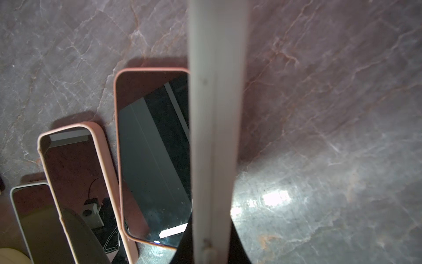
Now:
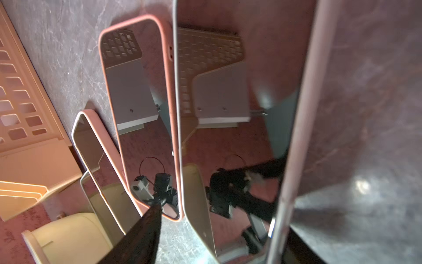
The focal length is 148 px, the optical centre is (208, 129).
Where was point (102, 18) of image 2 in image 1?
[87, 24]
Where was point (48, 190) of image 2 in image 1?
out of view
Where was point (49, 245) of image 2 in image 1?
out of view
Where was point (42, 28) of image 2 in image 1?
out of view
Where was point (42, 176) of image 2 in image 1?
out of view
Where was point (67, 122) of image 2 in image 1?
out of view
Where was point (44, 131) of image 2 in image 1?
out of view
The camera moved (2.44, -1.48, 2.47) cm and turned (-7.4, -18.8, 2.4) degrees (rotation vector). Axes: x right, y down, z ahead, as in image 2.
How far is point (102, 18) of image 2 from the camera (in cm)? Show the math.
In image 1: (87, 24)
Lens distortion: small, but non-square pixels can throw off triangulation
Depth by eye ~ 12.9 cm
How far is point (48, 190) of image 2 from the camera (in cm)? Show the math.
In image 1: out of view, so can't triangulate
Depth by eye ~ 21.1 cm
